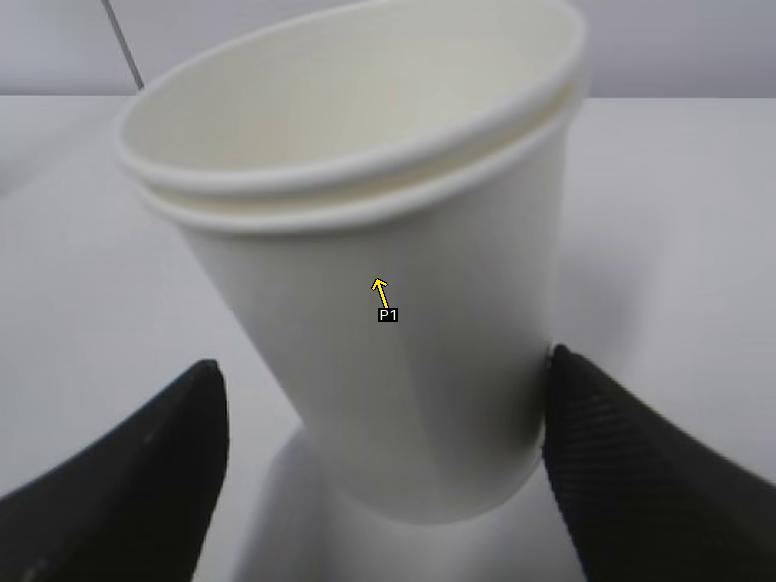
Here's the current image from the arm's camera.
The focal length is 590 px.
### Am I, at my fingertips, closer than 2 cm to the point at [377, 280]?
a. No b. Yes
a

